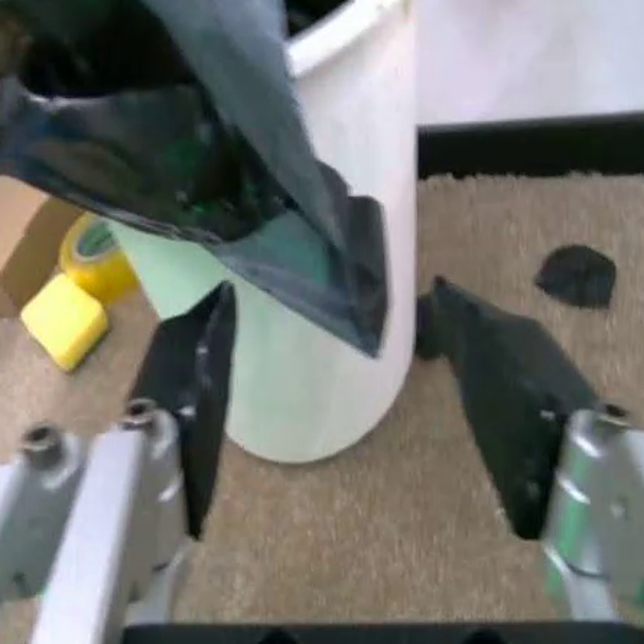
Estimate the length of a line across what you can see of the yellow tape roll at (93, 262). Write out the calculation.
Real span ≈ 11.5 cm
Edge pixels: (72, 226), (115, 300)
Span in pixels = √((115 - 72)² + (300 - 226)²) = 86 px
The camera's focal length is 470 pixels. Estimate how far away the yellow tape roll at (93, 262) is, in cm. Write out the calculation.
Distance from the camera = focal length · real span / span in pixels = 470 · 11.5 / 86 = 62.8 cm
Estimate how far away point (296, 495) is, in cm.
39.0
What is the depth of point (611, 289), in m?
0.411
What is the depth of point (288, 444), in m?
0.377
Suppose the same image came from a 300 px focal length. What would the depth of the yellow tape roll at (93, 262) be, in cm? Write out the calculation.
Distance from the camera = focal length · real span / span in pixels = 300 · 11.5 / 86 = 40.1 cm
